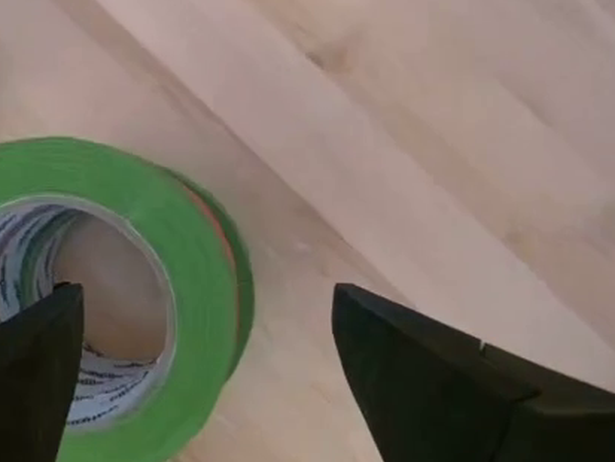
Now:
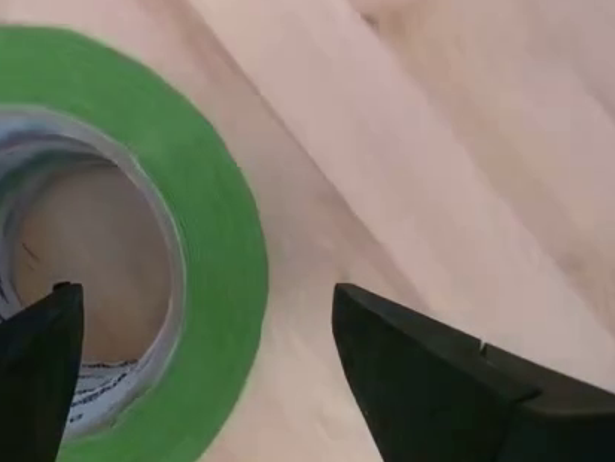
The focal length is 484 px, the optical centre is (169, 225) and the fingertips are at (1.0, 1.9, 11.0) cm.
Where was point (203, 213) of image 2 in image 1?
[181, 256]
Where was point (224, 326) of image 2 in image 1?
[205, 334]
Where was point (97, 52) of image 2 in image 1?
[90, 150]
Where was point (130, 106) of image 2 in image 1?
[118, 186]
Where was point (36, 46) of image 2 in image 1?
[47, 154]
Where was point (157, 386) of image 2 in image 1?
[165, 382]
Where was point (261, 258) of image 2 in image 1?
[231, 282]
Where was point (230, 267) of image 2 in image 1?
[204, 292]
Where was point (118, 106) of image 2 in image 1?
[110, 187]
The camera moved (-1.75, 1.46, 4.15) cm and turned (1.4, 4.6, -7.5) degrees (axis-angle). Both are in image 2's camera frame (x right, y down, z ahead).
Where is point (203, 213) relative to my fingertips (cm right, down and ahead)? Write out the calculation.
Match in image 1: (181, 256)
Lens distortion: small
Corrected for the turn = (181, 256) rotated by (-1.4, -4.6, 7.5) degrees = (137, 267)
Parallax in x = 137 - 203 = -66 px
Pixels from centre = 137 - 169 = -32 px
Depth = (focal length × move right - pixels from centre × move ahead) / parallax = (484 × (-1.75) - (-32) × 4.15) / (-66) = (-847 - (-132.8)) / (-66) = -714.2 / (-66) = 10.8 cm
Right of the camera = (x - centre x) × depth / focal length = (203 - 169) × 10.8 / 484 = 0.8 cm
Down from the camera = (y - centre y) × depth / focal length = (213 - 225) × 10.8 / 484 = -0.3 cm
Offset = (right, down, depth) - fingertips = (0.8, -0.3, 10.8) - (1.0, 1.9, 11.0) = (-0.2, -2.2, -0.2) cm
Would closing now pinch that exact spot? no
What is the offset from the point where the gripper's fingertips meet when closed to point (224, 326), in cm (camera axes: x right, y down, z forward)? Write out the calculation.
Match in image 1: (205, 334)
Lens distortion: small
Corrected for the turn = (205, 334) rotated by (-1.4, -4.6, 7.5) degrees = (151, 348)
Parallax in x = 151 - 224 = -73 px
Pixels from centre = 151 - 169 = -18 px
Depth = (focal length × move right - pixels from centre × move ahead) / parallax = (484 × (-1.75) - (-18) × 4.15) / (-73) = (-847 - (-74.7)) / (-73) = -772.3 / (-73) = 10.6 cm
Right of the camera = (x - centre x) × depth / focal length = (224 - 169) × 10.6 / 484 = 1.2 cm
Down from the camera = (y - centre y) × depth / focal length = (326 - 225) × 10.6 / 484 = 2.2 cm
Offset = (right, down, depth) - fingertips = (1.2, 2.2, 10.6) - (1.0, 1.9, 11.0) = (0.2, 0.3, -0.4) cm
Would closing now pinch that exact spot? yes
